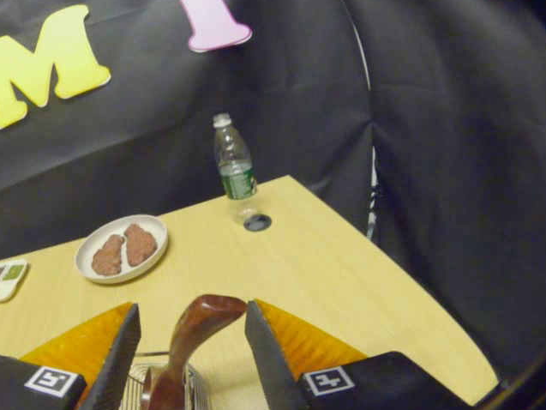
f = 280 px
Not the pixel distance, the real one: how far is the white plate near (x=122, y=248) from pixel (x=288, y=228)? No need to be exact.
13 inches
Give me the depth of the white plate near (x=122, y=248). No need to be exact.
19 inches
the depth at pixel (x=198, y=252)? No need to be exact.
18 inches
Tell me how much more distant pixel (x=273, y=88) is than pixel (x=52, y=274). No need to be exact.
12 inches
